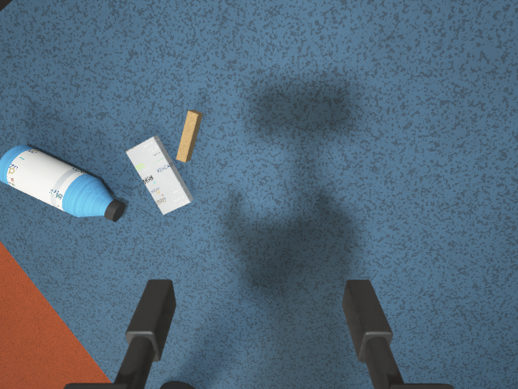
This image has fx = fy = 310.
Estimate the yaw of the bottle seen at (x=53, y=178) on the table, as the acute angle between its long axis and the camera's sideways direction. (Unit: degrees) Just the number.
24

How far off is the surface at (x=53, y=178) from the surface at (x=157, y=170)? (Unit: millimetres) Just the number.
136

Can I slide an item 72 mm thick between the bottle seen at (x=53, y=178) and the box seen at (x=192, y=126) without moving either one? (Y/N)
Y

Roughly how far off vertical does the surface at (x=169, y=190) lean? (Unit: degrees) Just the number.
90

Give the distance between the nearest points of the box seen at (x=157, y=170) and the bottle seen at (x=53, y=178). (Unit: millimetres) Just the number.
40

